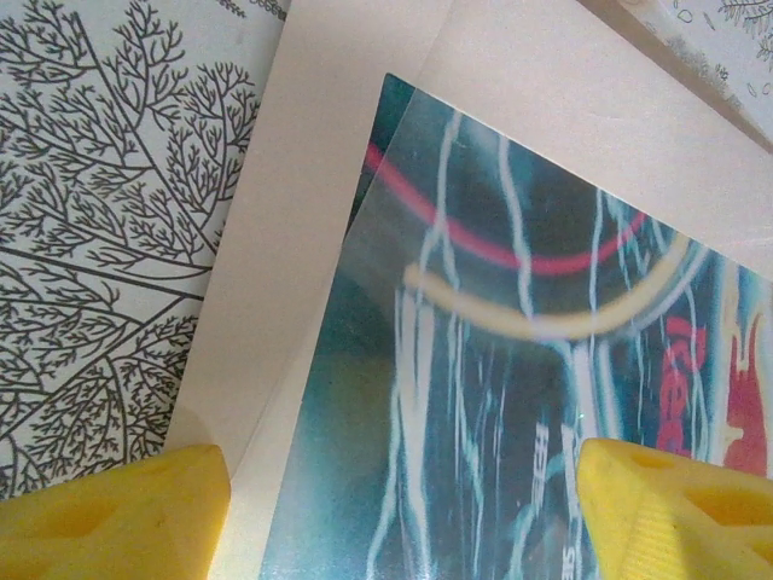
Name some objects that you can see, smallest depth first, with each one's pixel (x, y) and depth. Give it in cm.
1. teal booklet: [494, 311], 12.9 cm
2. cream paper folder: [550, 76], 13.9 cm

